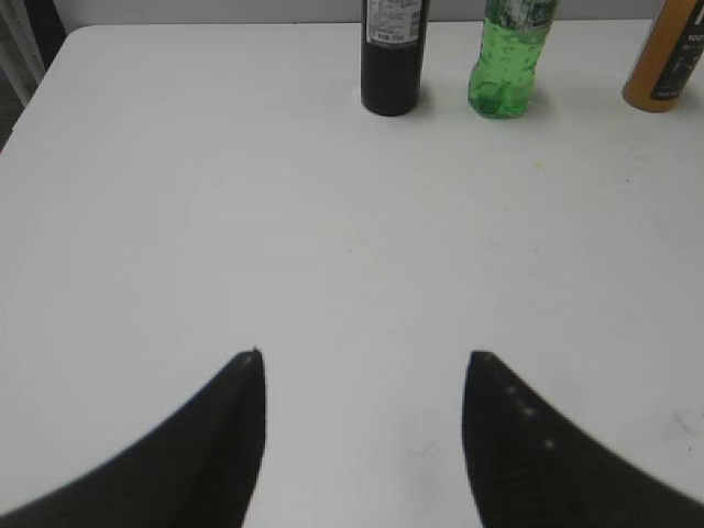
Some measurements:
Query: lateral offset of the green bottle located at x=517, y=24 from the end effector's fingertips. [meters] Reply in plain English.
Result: Taken left-right from the claw, the green bottle located at x=517, y=24 is located 0.135 meters right.
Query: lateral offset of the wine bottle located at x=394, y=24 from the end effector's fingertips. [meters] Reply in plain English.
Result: Taken left-right from the claw, the wine bottle located at x=394, y=24 is located 0.031 meters right.
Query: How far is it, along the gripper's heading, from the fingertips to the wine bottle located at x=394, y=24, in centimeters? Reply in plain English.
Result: The axial distance from the jaws to the wine bottle located at x=394, y=24 is 40.0 centimeters.
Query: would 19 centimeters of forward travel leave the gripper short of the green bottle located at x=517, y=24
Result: Yes.
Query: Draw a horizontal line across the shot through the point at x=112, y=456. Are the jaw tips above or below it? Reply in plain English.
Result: The jaw tips appear above the point at x=112, y=456 in the shot.
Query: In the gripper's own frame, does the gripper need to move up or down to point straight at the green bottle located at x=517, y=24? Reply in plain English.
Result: In the tool frame, the vertical direction toward the green bottle located at x=517, y=24 is up.
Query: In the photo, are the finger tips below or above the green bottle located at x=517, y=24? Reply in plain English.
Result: The finger tips appear below the green bottle located at x=517, y=24 in the photo.
